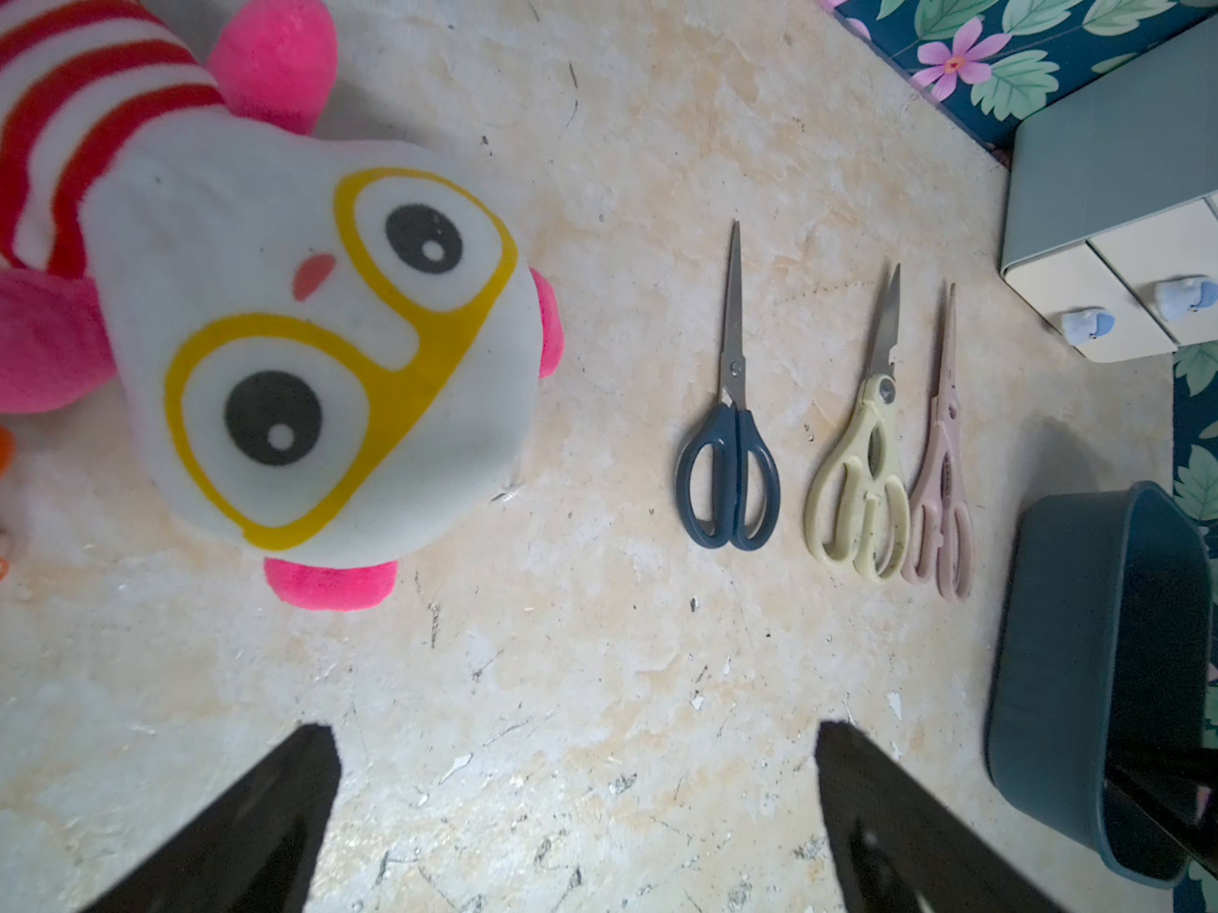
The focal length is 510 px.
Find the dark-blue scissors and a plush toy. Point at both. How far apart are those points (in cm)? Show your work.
Dark-blue scissors: at (728, 432), depth ≈ 26.6 cm
Plush toy: at (312, 302), depth ≈ 11.7 cm
Difference in the image plane ≈ 13.8 cm
Depth difference = 26.6 - 11.7 = 14.9 cm
Total distance = √(difference in the image plane² + depth difference²) = √(13.8² + 14.9²) = 20.3 cm
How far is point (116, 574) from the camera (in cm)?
16.4
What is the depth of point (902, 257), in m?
0.358
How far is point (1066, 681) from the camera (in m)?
0.330
